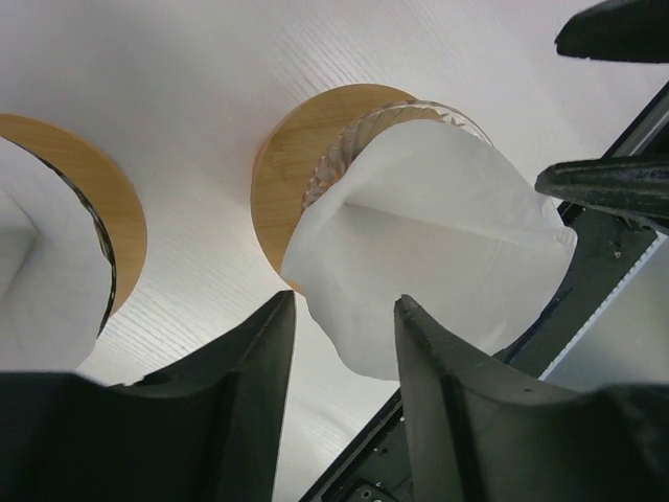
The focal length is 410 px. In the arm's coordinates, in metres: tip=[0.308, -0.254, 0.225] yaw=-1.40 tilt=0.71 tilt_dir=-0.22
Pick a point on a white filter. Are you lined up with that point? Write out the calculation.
White filter: at (479, 232)
Spot straight below the gripper: (342, 304)
Gap right in the image ≈ 0.049 m
Gap up in the image ≈ 0.025 m
Image right, in the arm's axes = (cos(yaw), sin(yaw)) = (cos(-1.40), sin(-1.40)) = (0.170, -0.985)
Image up, in the arm's axes = (-sin(yaw), cos(yaw)) = (0.985, 0.170)
Move = gap right × image right + gap up × image up = 0.049 × (0.170, -0.985) + 0.025 × (0.985, 0.170) = (0.033, -0.044) m
New position = tip + move = (0.308, -0.254) + (0.033, -0.044) = (0.341, -0.298) m
Length of the move = √(0.033² + (-0.044)²) = 0.055 m
Lined up (within 0.02 m)? 0.055 ≥ 0.02, so no
